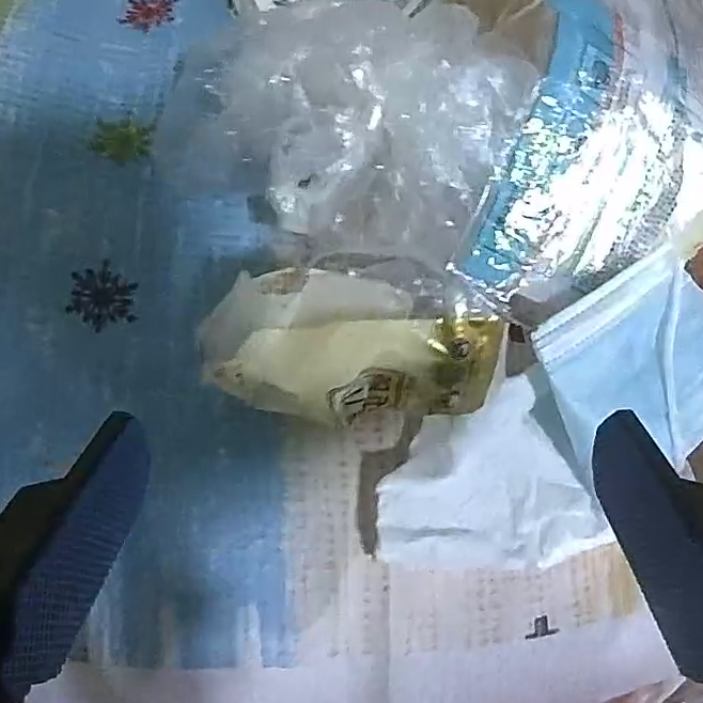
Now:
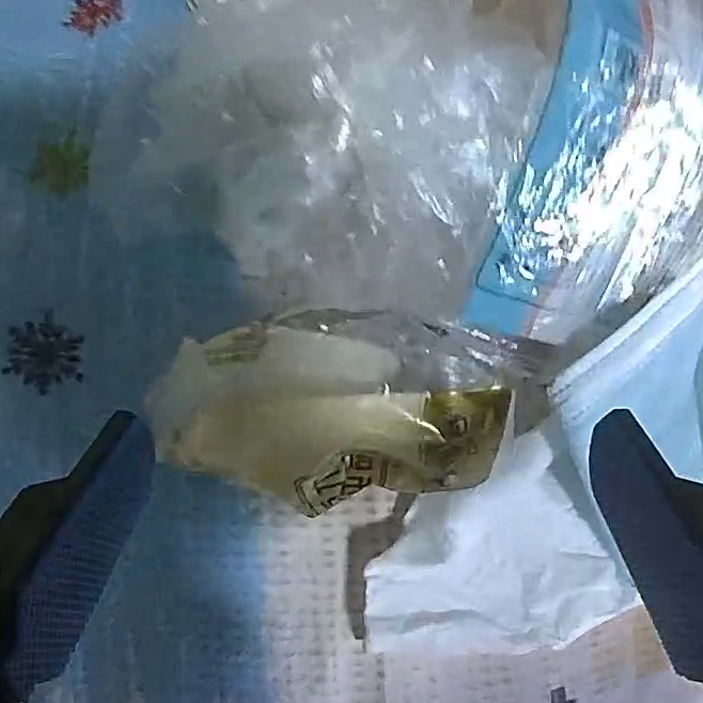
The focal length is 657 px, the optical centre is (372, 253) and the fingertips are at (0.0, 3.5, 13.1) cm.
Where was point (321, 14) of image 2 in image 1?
[361, 21]
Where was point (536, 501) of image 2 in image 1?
[522, 435]
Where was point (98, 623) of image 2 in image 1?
[138, 533]
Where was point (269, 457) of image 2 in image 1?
[308, 371]
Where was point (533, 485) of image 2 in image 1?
[519, 421]
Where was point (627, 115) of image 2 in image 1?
[600, 115]
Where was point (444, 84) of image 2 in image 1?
[458, 81]
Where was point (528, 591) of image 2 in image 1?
[516, 512]
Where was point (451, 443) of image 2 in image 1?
[456, 364]
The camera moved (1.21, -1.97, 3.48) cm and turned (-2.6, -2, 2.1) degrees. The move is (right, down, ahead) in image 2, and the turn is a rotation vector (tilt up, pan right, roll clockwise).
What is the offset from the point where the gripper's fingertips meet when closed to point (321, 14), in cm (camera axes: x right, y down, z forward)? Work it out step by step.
In image 1: (361, 21)
Lens distortion: small
With the camera's turn undone = (361, 21) rotated by (2.6, 2, -2.1) degrees = (375, -13)
Shift in x = 375 − 321 = 54 px
Pixels from centre = 375 − 372 = 3 px
Depth = (focal length × move right − pixels from centre × move ahead) / shift = (657 × 1.21 − 3 × 3.48) / 54 = (794.97 − 10.44) / 54 = 784.53 / 54 = 14.5 cm
Right of the camera ≈ -1.2 cm
Down from the camera ≈ -5.5 cm
Offset = (right, down, depth) − fingertips = (-1.2, -5.5, 14.5) − (0.0, 3.5, 13.1) = (-1.2, -9.0, 1.4) cm
Would closing now pinch that exact spot? no
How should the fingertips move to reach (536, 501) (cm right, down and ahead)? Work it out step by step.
In image 1: (522, 435)
Lens distortion: too large to triangulate
Depth ≈ 15.7 cm
Right of the camera ≈ 4.2 cm
Down from the camera ≈ 6.4 cm
Offset = (right, down, depth) − fingertips = (4.2, 6.4, 15.7) − (0.0, 3.5, 13.1) = (4.2, 2.9, 2.6) cm
Would closing now pinch that exact spot? no
